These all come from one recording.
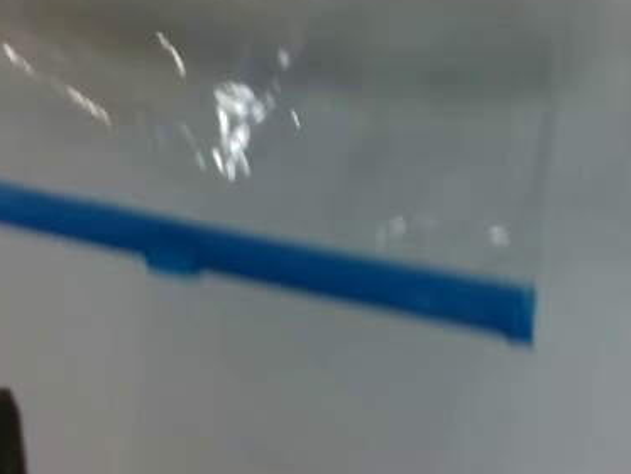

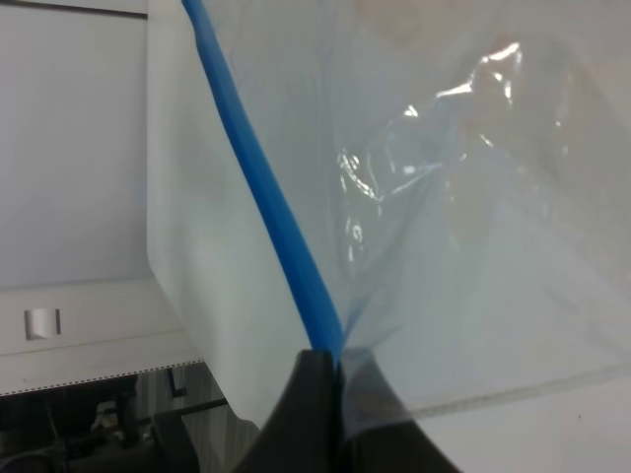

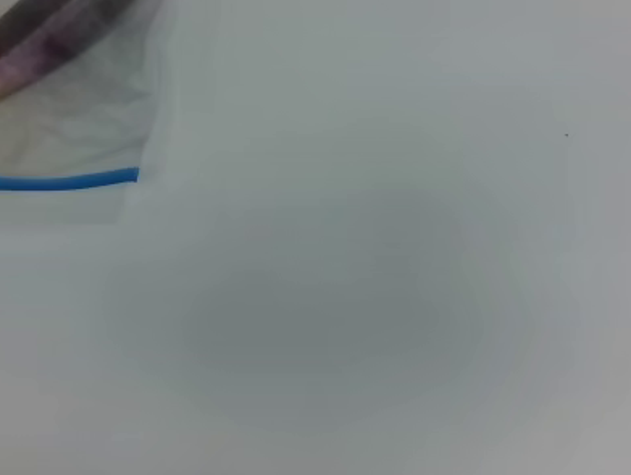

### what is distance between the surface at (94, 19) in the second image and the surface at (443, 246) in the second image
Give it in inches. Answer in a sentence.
Taking depth into account, the surface at (94, 19) in the second image and the surface at (443, 246) in the second image are 23.3 inches apart.

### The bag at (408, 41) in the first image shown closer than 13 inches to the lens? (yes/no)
yes

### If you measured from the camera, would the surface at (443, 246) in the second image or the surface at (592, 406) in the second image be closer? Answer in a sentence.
Comparing the surface at (443, 246) in the second image with the surface at (592, 406) in the second image, the nearer to the camera is the surface at (592, 406) in the second image.

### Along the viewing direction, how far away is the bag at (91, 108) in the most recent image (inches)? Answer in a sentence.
The bag at (91, 108) in the most recent image lies at roughly 21.0 inches from the camera.

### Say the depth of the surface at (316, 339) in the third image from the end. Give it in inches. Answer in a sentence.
The distance between the camera and the surface at (316, 339) in the third image from the end comes out to 10.2 inches.

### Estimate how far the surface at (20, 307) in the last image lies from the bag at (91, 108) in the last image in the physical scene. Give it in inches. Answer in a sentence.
The bag at (91, 108) in the last image and the surface at (20, 307) in the last image sit about 5.2 inches from each other.

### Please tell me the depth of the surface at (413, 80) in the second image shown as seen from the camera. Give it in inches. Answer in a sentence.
Measured from the camera, the surface at (413, 80) in the second image shown is 12.4 inches away.

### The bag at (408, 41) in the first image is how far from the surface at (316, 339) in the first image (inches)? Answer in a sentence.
The distance separating the surface at (316, 339) in the first image and the bag at (408, 41) in the first image is roughly 3.1 inches.

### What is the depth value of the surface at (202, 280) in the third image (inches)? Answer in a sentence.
The distance from the camera to the surface at (202, 280) in the third image is 18.1 inches.

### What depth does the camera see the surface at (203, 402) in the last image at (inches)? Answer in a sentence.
The distance between the lens and the surface at (203, 402) in the last image is 16.5 inches.

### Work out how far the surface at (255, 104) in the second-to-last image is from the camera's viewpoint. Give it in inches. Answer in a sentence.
Relative to the camera, the surface at (255, 104) in the second-to-last image sits at a depth of 18.3 inches.

